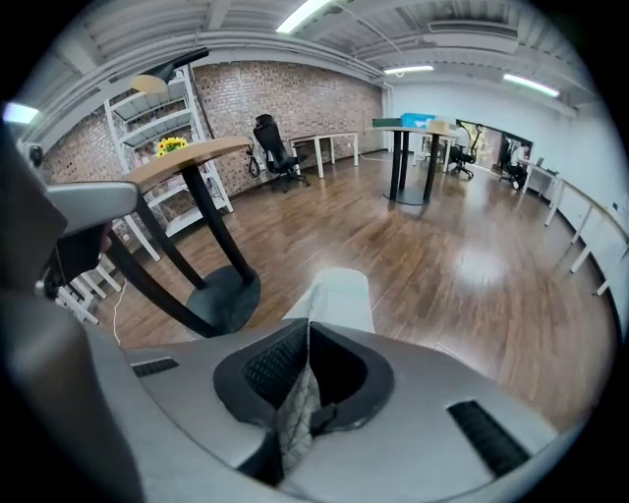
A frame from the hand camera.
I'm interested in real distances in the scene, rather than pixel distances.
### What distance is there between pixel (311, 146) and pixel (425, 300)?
3.50 m

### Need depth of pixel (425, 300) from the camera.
0.61 m

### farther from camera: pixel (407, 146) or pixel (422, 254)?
pixel (407, 146)

